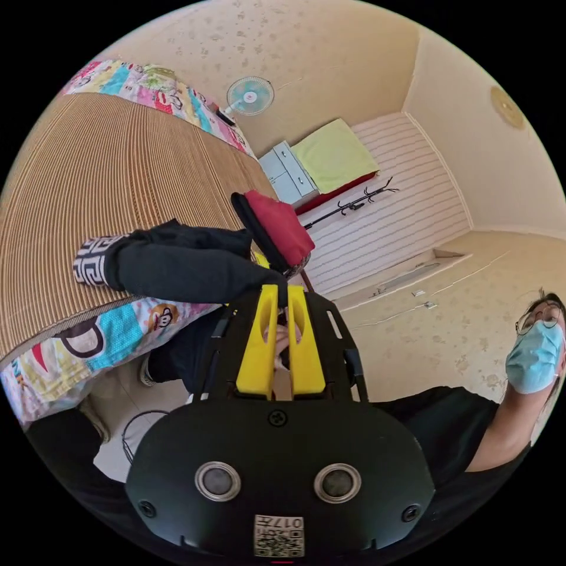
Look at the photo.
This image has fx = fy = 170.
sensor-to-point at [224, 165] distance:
66.6 cm
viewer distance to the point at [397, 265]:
221.3 cm
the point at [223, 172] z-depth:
63.7 cm
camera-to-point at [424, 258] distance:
204.3 cm
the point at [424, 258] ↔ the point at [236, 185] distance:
276.1 cm
